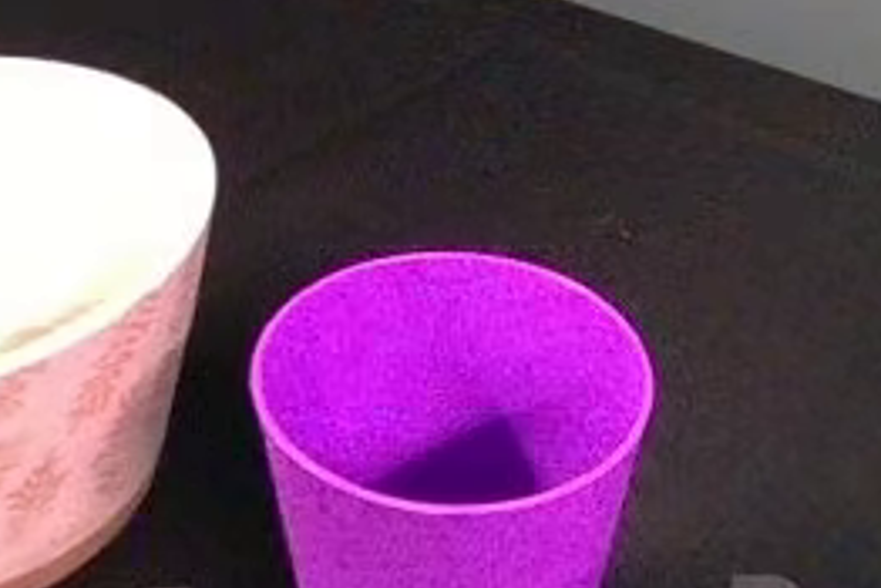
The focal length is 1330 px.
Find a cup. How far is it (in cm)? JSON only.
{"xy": [452, 398], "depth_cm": 25.4}
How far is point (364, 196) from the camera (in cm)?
42.0
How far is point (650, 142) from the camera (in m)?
0.435
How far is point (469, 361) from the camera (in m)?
0.250
